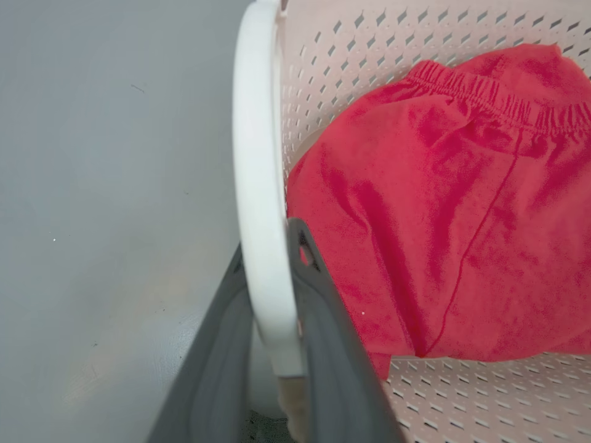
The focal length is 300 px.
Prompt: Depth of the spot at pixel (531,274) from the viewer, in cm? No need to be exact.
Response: about 16 cm

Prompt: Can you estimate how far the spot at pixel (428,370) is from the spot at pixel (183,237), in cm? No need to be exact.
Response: about 28 cm

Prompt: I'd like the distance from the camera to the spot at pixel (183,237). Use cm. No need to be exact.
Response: about 35 cm

